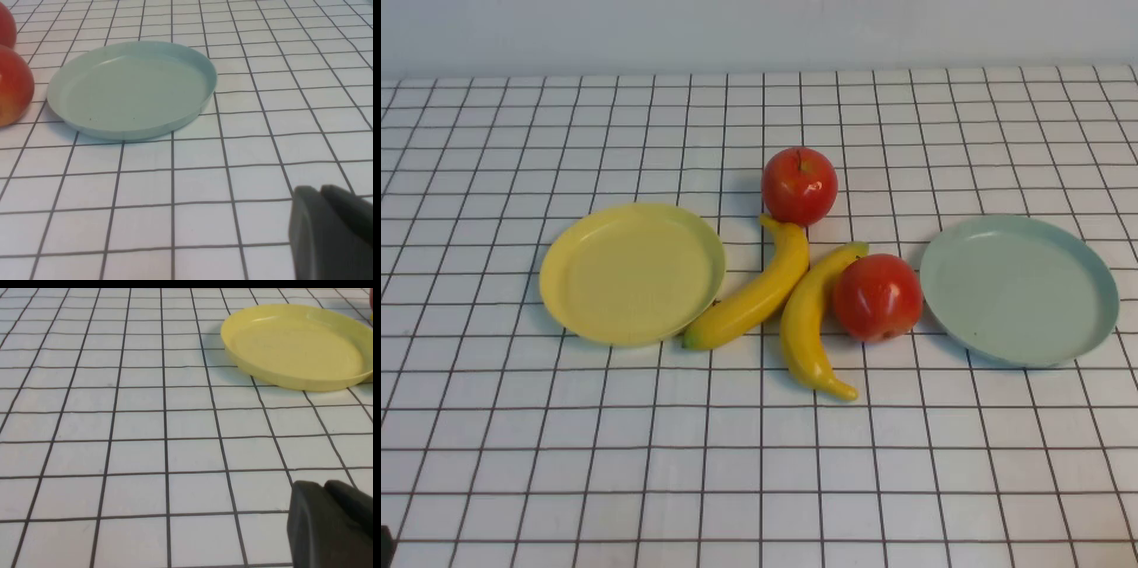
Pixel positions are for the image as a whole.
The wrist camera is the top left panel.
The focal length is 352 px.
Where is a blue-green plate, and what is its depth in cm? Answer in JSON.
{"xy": [131, 87], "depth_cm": 43.1}
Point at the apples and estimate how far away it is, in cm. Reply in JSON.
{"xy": [12, 81], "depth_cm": 35.2}
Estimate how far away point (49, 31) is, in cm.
56.0
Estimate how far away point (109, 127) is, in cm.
37.5
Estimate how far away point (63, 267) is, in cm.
26.0
